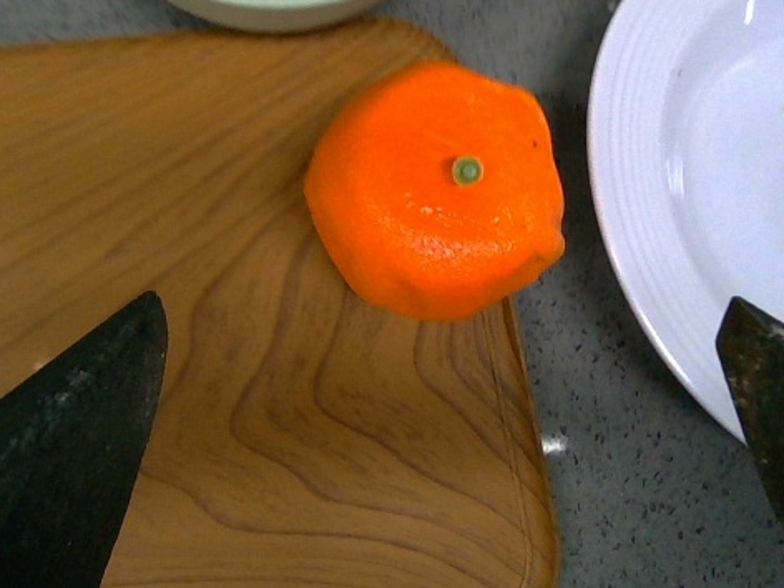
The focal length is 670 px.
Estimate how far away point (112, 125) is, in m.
0.213
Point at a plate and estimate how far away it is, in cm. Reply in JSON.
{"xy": [748, 110], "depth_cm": 25.6}
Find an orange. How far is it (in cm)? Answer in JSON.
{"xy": [434, 185], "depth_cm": 16.6}
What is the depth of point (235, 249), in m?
0.208
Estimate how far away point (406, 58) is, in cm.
23.7
